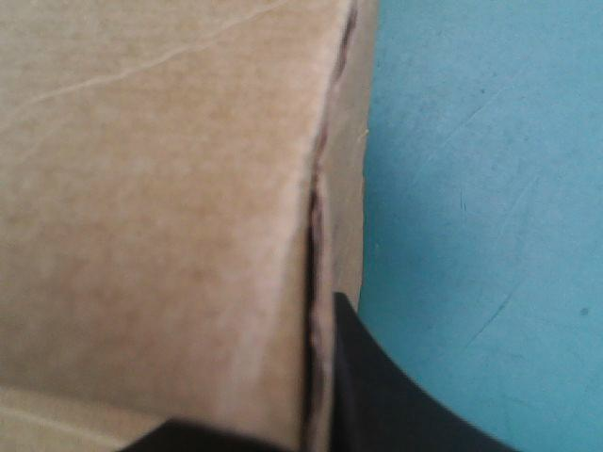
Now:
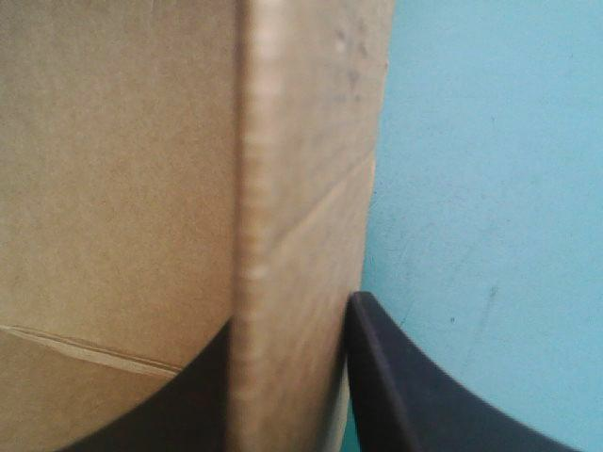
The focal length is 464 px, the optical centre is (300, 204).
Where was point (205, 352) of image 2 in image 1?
on the gripper
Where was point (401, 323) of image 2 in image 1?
[515, 311]
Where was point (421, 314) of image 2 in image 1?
[551, 300]
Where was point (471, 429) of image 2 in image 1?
on the gripper
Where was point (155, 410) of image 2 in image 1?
on the gripper
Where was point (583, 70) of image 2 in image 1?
out of view
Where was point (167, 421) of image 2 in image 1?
on the gripper
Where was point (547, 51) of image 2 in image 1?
out of view
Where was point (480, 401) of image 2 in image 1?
on the gripper
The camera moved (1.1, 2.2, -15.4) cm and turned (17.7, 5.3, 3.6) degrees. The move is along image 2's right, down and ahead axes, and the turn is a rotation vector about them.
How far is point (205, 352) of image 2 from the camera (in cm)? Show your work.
Match in image 1: it moves with the camera, so can't triangulate
Estimated depth ≈ 8.9 cm
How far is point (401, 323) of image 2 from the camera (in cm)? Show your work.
Match in image 1: (515, 311)
Lens distortion: small
Corrected for the turn = (515, 311) rotated by (-17.7, -5.3, -3.6) degrees = (499, 456)
Parallax in y = 456 - 323 = 133 px
Pixels from centre = 456 - 204 = 252 px
Depth = (focal length × move down - pixels from centre × move ahead) / parallax = (464 × 2.2 - 252 × (-15.4)) / 133 = (1020.8 - (-3880.8)) / 133 = 4901.6 / 133 = 36.9 cm
